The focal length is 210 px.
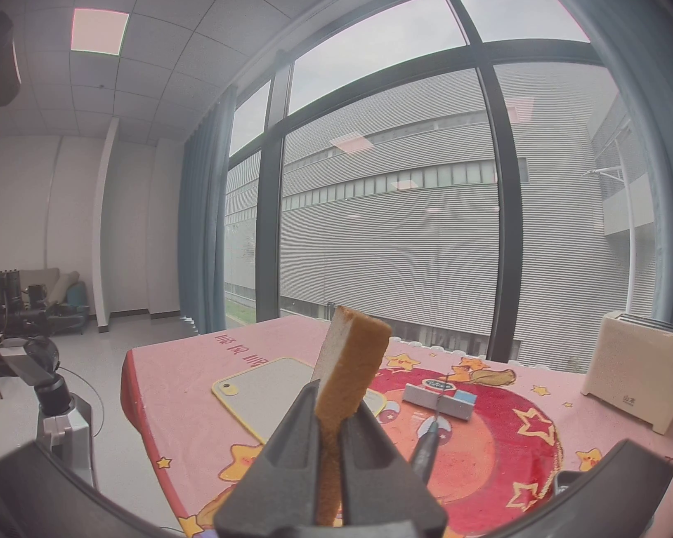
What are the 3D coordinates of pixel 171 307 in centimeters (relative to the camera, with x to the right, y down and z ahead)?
(-253.9, 58.2, 274.5)

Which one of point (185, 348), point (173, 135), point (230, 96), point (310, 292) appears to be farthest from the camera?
point (173, 135)

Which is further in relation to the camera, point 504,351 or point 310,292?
point 310,292

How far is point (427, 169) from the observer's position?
879 mm

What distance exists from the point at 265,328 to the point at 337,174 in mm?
959

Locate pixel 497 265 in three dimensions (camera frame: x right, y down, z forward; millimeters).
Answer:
(637, -18, 729)

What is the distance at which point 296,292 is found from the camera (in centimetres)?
147.4

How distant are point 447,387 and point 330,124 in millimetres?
1449

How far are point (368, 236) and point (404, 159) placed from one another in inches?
16.45

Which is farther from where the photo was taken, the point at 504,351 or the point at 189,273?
the point at 189,273

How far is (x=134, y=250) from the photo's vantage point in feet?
7.988

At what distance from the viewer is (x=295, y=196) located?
143.4 centimetres

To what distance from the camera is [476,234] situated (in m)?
0.775

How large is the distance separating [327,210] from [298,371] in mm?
1022

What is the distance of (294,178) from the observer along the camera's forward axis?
4.714 feet

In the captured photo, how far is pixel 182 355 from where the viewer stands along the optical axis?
39.8cm

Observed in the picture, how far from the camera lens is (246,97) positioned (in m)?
1.799

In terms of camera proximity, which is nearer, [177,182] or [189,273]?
[189,273]

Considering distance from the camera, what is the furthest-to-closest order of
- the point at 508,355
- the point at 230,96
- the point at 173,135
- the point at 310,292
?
the point at 173,135 > the point at 230,96 > the point at 310,292 > the point at 508,355

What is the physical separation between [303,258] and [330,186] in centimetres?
49.1

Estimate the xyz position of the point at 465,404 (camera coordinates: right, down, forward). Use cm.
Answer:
(19.1, 19.8, 25.3)

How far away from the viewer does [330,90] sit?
1.195 metres

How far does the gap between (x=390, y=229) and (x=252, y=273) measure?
4.046 feet
